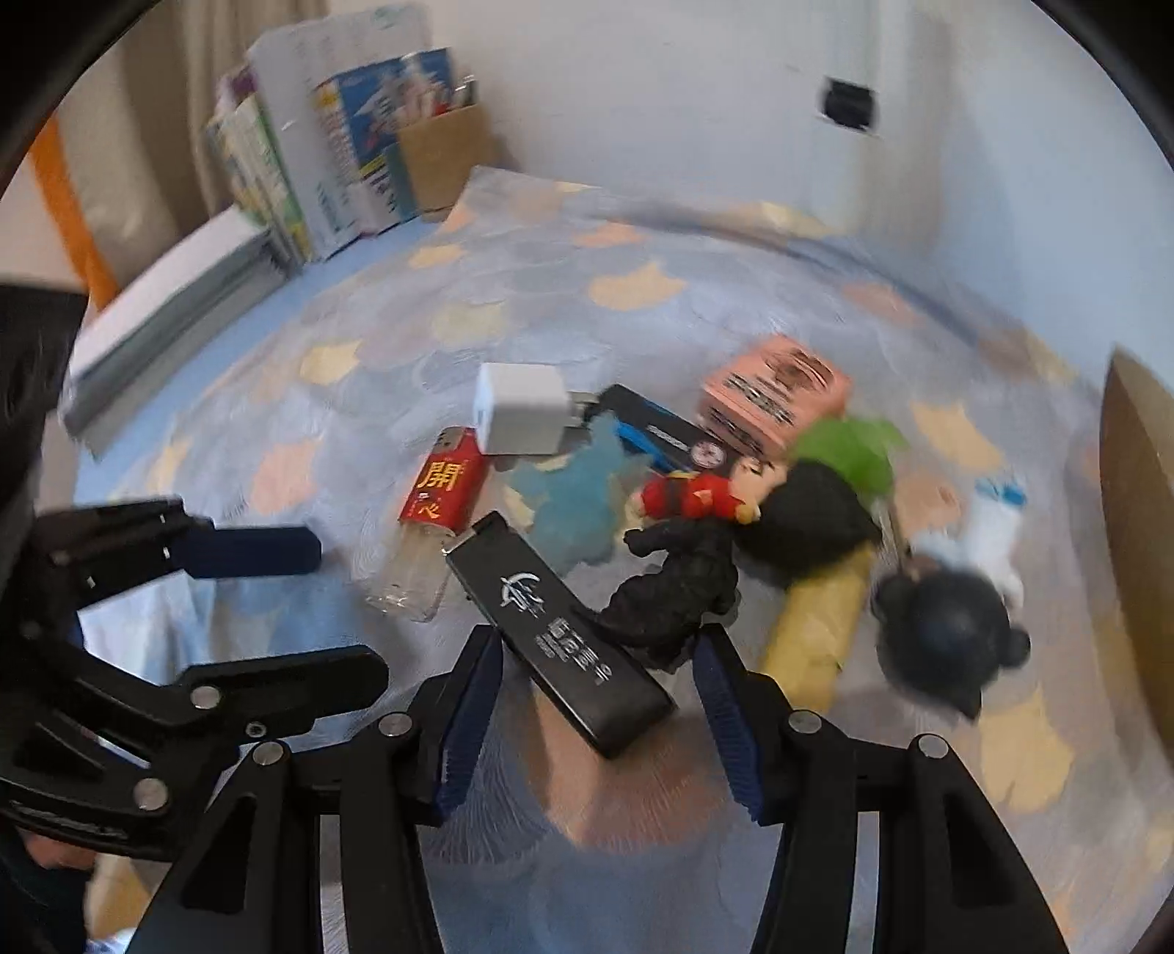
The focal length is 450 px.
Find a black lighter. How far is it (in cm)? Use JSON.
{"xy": [562, 635], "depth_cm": 11.5}
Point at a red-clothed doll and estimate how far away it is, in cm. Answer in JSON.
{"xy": [732, 505], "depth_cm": 11.4}
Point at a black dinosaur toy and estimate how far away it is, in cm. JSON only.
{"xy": [676, 595], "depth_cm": 11.0}
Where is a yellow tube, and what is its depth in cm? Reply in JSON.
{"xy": [815, 624], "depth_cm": 11.0}
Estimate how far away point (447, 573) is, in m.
0.141
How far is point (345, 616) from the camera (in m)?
0.134
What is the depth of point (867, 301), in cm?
19.2
